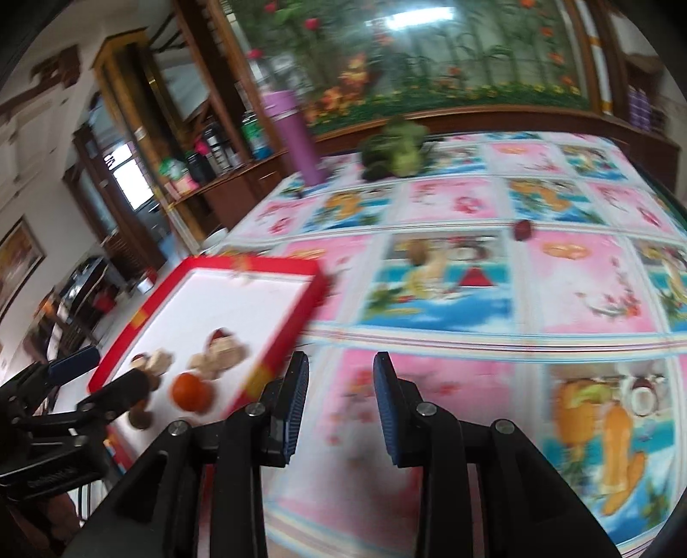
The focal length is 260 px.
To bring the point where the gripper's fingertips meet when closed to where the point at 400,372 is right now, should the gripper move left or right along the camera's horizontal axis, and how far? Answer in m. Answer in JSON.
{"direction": "right", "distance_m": 0.039}

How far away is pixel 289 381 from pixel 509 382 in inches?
5.15

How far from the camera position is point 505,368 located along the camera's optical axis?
0.139 metres

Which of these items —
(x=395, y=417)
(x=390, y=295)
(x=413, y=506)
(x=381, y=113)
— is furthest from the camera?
(x=381, y=113)

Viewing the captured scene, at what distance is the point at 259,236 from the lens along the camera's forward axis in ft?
1.377

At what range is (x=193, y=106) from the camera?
3363 mm

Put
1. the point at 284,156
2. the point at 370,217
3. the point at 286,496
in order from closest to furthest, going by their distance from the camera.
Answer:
the point at 286,496 → the point at 370,217 → the point at 284,156

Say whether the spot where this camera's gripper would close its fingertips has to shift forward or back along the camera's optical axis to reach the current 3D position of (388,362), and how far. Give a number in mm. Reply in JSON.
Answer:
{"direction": "back", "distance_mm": 18}

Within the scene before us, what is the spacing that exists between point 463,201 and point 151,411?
427mm

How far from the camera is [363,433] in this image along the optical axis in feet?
0.473

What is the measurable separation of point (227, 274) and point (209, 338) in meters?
0.111

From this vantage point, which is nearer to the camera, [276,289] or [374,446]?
[374,446]

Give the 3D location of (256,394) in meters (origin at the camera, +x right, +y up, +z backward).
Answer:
(-0.061, -0.076, -0.176)

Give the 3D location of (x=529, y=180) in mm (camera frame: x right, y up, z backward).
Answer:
(272, 159, -286)

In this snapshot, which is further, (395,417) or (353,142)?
(353,142)

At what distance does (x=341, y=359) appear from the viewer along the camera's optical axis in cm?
19.3

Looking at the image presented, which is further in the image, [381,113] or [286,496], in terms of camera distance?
[381,113]

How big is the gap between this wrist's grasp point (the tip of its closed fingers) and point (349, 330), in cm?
8.2

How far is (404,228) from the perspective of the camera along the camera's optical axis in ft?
0.946

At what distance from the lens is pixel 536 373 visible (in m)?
0.127

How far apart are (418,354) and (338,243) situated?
0.589 feet

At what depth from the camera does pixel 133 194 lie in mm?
3427

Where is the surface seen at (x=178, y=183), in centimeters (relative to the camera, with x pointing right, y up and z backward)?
(-121.0, 79.5, -158.8)

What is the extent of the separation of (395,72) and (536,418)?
1.407 meters

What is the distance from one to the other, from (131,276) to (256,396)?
14.665 feet

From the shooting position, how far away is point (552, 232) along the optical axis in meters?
0.202

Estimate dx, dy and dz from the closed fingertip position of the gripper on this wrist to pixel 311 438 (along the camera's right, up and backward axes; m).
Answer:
(-0.020, -0.059, -0.023)
